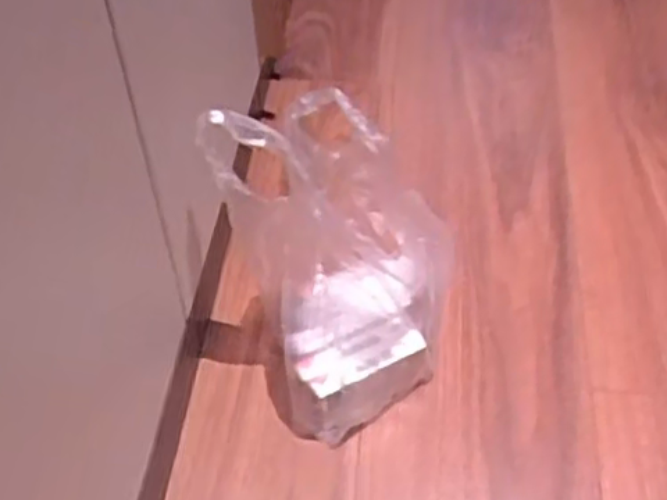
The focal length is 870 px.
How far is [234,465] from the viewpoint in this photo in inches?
27.57

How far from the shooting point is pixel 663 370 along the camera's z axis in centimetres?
75.0

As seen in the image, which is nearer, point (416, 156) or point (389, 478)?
point (389, 478)

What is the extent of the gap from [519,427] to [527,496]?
0.063 metres

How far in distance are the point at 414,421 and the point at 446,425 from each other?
2.7 centimetres

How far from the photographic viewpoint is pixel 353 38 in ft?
3.777

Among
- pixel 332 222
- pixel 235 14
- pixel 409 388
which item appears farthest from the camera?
pixel 235 14

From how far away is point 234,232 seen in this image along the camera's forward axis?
0.724m

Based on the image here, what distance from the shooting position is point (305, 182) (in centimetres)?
65.0

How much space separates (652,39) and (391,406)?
600 mm

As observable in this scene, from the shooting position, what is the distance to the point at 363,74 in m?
1.048

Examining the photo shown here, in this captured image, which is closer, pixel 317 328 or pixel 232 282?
pixel 317 328

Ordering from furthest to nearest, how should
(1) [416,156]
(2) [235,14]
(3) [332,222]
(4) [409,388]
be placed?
1. (1) [416,156]
2. (2) [235,14]
3. (4) [409,388]
4. (3) [332,222]

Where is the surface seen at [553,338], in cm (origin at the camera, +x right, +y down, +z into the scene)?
(19.9, 8.0, 78.4)

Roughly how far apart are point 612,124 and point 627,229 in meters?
0.140

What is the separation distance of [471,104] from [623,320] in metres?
0.386

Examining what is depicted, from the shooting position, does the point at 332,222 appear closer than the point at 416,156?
Yes

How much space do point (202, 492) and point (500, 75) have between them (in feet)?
1.832

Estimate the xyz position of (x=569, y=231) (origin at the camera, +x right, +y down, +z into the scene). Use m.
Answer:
(0.230, -0.018, 0.846)

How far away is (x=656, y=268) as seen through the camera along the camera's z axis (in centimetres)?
81.5

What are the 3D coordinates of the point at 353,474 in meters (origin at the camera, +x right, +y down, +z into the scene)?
(0.016, 0.182, 0.703)

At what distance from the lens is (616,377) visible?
747 millimetres

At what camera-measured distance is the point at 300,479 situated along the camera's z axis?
0.697 metres
